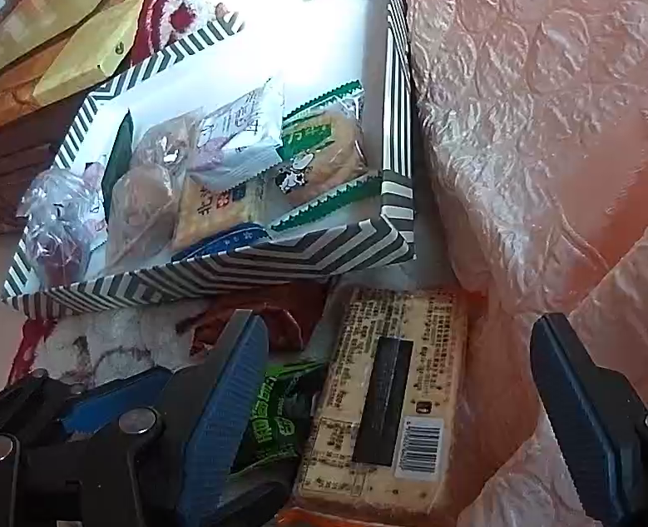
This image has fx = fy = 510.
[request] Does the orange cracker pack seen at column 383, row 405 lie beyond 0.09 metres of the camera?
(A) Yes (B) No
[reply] A
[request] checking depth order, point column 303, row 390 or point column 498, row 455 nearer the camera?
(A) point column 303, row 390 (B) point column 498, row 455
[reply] B
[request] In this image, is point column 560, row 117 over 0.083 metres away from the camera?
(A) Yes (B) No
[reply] A
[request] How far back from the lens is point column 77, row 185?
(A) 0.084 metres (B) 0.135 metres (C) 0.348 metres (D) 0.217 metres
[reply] C
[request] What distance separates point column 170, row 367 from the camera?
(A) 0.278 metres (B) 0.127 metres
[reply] A
